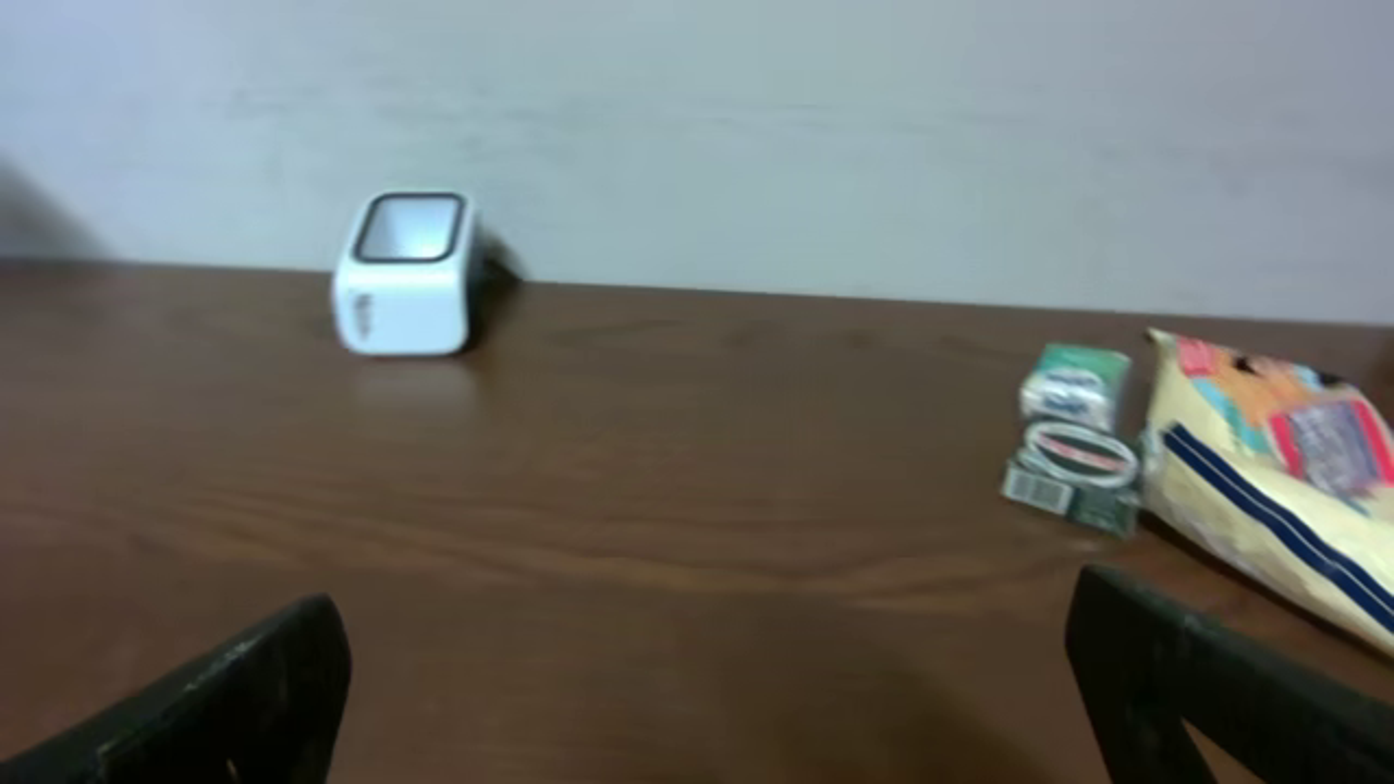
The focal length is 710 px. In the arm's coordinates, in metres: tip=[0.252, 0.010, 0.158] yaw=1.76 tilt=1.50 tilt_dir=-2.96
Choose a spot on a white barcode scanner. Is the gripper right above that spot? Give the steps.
White barcode scanner: pixel (404, 273)
Where the gripper would land: below the picture
Gap right in the picture ≈ -0.193 m
Gap up in the picture ≈ 0.382 m
Picture right, in the arm's axes = (cos(yaw), sin(yaw)) = (cos(1.76), sin(1.76)) = (-0.188, 0.982)
Picture up, in the arm's axes = (-sin(yaw), cos(yaw)) = (-0.982, -0.188)
Move = gap right × picture right + gap up × picture up = -0.193 × (-0.188, 0.982) + 0.382 × (-0.982, -0.188) = (-0.339, -0.261) m
Goal = tip + move = (0.252, 0.010) + (-0.339, -0.261) = (-0.087, -0.251) m
Length of the move = √((-0.339)² + (-0.261)²) = 0.428 m
Lined up (within 0.02 m)? 0.428 ≥ 0.02, so no
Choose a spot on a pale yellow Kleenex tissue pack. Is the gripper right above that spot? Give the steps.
Pale yellow Kleenex tissue pack: pixel (1266, 438)
Where the gripper would land: below the picture
Gap right in the picture ≈ 0.309 m
Gap up in the picture ≈ 0.251 m
Picture right, in the arm's axes = (cos(yaw), sin(yaw)) = (cos(1.76), sin(1.76)) = (-0.188, 0.982)
Picture up, in the arm's axes = (-sin(yaw), cos(yaw)) = (-0.982, -0.188)
Move = gap right × picture right + gap up × picture up = 0.309 × (-0.188, 0.982) + 0.251 × (-0.982, -0.188) = (-0.305, 0.256) m
Goal = tip + move = (0.252, 0.010) + (-0.305, 0.256) = (-0.053, 0.266) m
Length of the move = √((-0.305)² + 0.256²) = 0.398 m
Lined up (within 0.02 m)? 0.398 ≥ 0.02, so no
